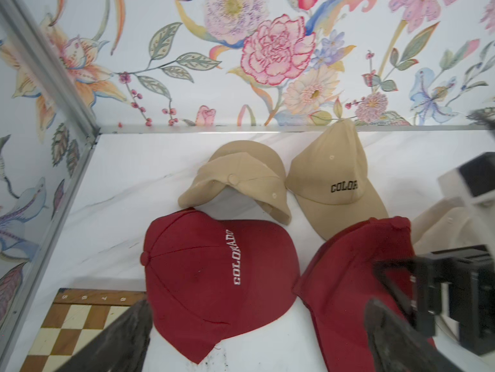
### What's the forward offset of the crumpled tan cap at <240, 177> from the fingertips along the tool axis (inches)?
About 9.2 inches, forward only.

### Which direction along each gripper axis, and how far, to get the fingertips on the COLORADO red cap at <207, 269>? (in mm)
Shift 64 millimetres left, 114 millimetres down and 134 millimetres forward.

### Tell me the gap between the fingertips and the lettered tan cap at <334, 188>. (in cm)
That's about 34.5 centimetres.

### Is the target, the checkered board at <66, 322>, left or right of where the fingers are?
Left, that's it.

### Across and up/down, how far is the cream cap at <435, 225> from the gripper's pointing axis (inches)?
In the tool frame, pointing the fingers straight at the cream cap at <435, 225> calls for a shift of 11.5 inches right and 4.9 inches down.

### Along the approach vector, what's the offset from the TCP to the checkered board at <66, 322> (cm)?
That'd be 11.1 centimetres.

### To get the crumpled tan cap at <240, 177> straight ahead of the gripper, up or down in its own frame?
To aim directly at the crumpled tan cap at <240, 177>, the end effector must shift, in its own frame, down.

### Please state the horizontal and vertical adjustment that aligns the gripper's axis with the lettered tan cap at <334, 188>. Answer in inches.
Move 5.5 inches right and 3.7 inches down.

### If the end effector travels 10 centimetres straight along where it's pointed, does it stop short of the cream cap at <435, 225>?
Yes.

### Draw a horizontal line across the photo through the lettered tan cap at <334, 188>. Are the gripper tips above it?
No.

